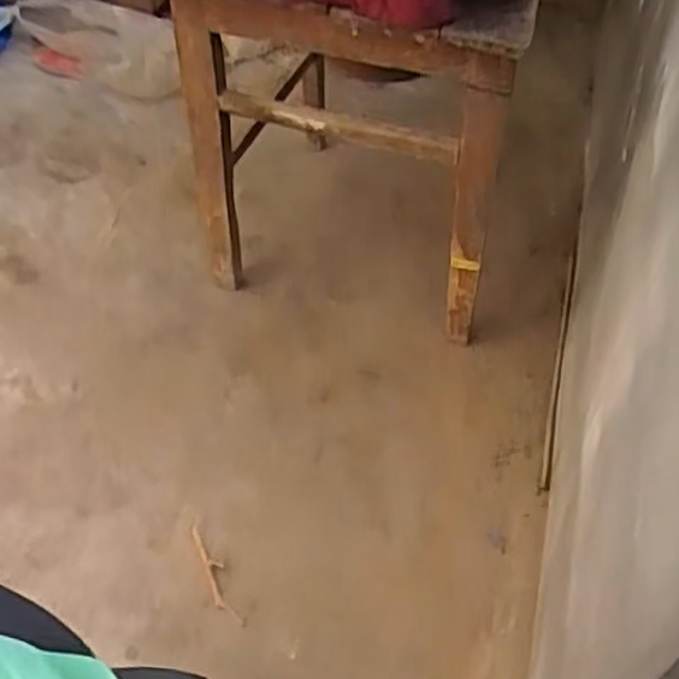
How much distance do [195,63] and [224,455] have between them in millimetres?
516

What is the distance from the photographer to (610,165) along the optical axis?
125.0 centimetres

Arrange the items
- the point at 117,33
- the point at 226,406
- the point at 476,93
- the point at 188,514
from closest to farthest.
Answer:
the point at 476,93
the point at 188,514
the point at 226,406
the point at 117,33

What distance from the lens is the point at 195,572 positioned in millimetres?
1088

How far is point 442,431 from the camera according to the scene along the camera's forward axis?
121.5cm

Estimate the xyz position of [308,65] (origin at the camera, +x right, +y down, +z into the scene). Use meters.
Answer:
(-0.049, -0.445, 1.452)

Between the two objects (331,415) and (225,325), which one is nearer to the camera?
(331,415)

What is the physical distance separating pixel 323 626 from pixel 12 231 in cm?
89.5

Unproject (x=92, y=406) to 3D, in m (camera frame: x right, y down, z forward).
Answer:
(-0.358, 0.101, 1.232)

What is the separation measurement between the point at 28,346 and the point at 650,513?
3.467 ft

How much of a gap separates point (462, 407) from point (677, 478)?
70.7 centimetres

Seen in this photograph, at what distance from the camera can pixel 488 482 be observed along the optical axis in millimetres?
1153

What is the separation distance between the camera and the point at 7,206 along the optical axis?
5.316 ft

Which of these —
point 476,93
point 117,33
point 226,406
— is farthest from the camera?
point 117,33

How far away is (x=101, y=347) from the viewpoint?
1.313 metres

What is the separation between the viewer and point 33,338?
136.4 cm

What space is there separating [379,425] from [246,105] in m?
0.468

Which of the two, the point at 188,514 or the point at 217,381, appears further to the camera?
the point at 217,381

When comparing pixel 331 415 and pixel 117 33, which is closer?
pixel 331 415

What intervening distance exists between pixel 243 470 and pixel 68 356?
0.359 m

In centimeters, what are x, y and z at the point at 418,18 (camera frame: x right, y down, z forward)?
(8.8, -34.7, 96.7)

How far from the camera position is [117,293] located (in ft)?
4.428

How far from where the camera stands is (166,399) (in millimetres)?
1238
